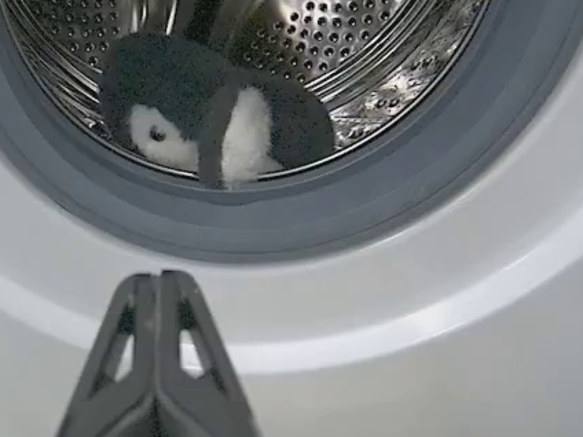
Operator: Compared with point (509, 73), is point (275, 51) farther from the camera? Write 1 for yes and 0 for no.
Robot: 1
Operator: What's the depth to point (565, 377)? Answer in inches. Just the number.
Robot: 19.8
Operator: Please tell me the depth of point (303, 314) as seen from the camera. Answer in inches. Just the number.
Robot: 18.5
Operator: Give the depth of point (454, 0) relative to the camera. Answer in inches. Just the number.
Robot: 17.9
